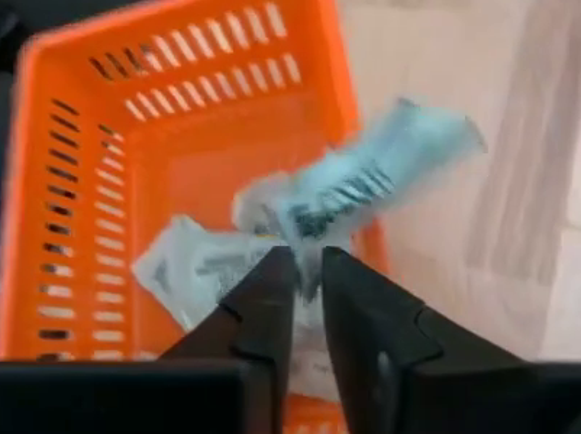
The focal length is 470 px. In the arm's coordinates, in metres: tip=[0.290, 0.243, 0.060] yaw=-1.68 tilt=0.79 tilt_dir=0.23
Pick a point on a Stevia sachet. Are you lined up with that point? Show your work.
Stevia sachet: pixel (373, 174)
Spot straight below the gripper: (346, 301)
Error right in the picture ≈ 0.018 m
Error up in the picture ≈ 0.017 m
Picture right, in the arm's axes = (cos(yaw), sin(yaw)) = (cos(-1.68), sin(-1.68)) = (-0.109, -0.994)
Picture up, in the arm's axes = (-sin(yaw), cos(yaw)) = (0.994, -0.109)
Move = error right * picture right + error up * picture up = 0.018 * (-0.109, -0.994) + 0.017 * (0.994, -0.109) = (0.015, -0.020) m
New position = tip + move = (0.290, 0.243) + (0.015, -0.020) = (0.305, 0.223) m
Distance to move = sqrt(0.015^2 + (-0.020)^2) = 0.025 m
Lined up (within 0.02 m)? 0.025 >= 0.02, so no
